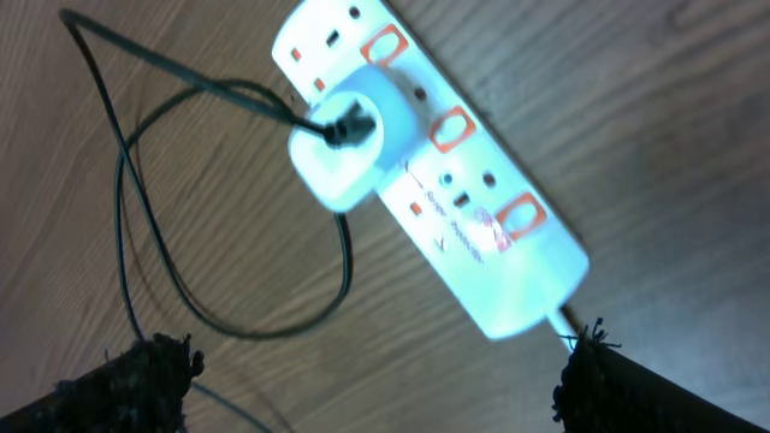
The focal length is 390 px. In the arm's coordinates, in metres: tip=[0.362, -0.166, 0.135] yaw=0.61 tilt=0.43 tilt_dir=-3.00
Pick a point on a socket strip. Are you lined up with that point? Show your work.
Socket strip: pixel (498, 245)
Where the gripper would land: (468, 234)
Offset right in the image ≈ 0.015 m
Offset up in the image ≈ -0.004 m
Image right, in the arm's axes = (cos(yaw), sin(yaw)) = (cos(0.61), sin(0.61)) = (0.820, 0.573)
Image up, in the arm's axes = (-sin(yaw), cos(yaw)) = (-0.573, 0.820)
Move = offset right × image right + offset up × image up = 0.015 × (0.820, 0.573) + (-0.004) × (-0.573, 0.820) = (0.015, 0.005) m
New position = tip + move = (0.362, -0.166) + (0.015, 0.005) = (0.377, -0.161) m
Distance to move = √(0.015² + 0.005²) = 0.016 m
Lined up (within 0.02 m)? 0.016 < 0.02, so yes
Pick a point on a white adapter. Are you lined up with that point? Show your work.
White adapter: pixel (343, 172)
Where the gripper would land: (468, 234)
Offset right in the image ≈ -0.055 m
Offset up in the image ≈ 0.032 m
Image right, in the arm's axes = (cos(yaw), sin(yaw)) = (cos(0.61), sin(0.61)) = (0.820, 0.573)
Image up, in the arm's axes = (-sin(yaw), cos(yaw)) = (-0.573, 0.820)
Move = offset right × image right + offset up × image up = -0.055 × (0.820, 0.573) + 0.032 × (-0.573, 0.820) = (-0.063, -0.005) m
New position = tip + move = (0.362, -0.166) + (-0.063, -0.005) = (0.299, -0.171) m
Distance to move = √((-0.063)² + (-0.005)²) = 0.063 m
Lined up (within 0.02 m)? 0.063 ≥ 0.02, so no
